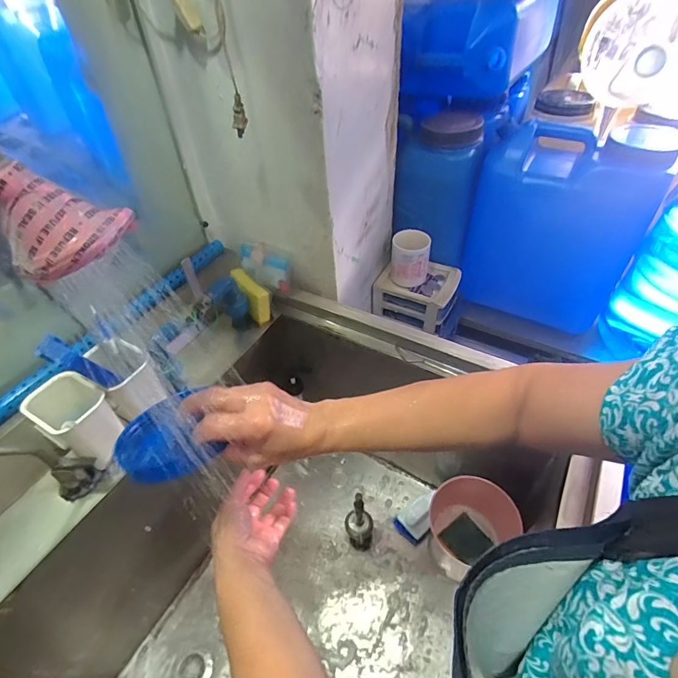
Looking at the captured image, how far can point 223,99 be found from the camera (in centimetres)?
58.3

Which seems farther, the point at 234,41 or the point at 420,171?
the point at 420,171

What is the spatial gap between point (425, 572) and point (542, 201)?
30.85 inches

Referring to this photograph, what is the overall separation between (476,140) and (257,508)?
0.772m

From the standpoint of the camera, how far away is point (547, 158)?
2.754 feet

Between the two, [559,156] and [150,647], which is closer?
[150,647]

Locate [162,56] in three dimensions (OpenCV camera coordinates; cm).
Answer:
(-24.7, -39.5, 56.1)

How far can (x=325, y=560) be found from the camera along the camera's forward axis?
810mm

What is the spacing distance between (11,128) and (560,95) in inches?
83.71

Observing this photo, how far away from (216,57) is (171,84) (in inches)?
3.63

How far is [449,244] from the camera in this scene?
94.0 centimetres

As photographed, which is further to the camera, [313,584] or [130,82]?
[313,584]

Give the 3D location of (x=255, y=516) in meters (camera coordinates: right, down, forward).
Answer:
(-0.105, 0.224, 0.507)

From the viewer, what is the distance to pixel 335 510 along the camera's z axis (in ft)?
2.888

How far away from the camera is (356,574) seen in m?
0.794

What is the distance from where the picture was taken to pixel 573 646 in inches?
8.29

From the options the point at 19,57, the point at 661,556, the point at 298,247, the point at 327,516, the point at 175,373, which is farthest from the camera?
the point at 19,57

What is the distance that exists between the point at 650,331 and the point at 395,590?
2.798 feet

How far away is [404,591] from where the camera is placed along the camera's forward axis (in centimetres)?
77.1

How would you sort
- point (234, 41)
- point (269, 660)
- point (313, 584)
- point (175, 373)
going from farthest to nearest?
1. point (313, 584)
2. point (175, 373)
3. point (234, 41)
4. point (269, 660)

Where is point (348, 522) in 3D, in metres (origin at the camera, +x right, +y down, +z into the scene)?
(0.018, 0.354, 0.778)

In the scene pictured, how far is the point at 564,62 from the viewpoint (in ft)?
4.993

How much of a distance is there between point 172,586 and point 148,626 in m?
0.070
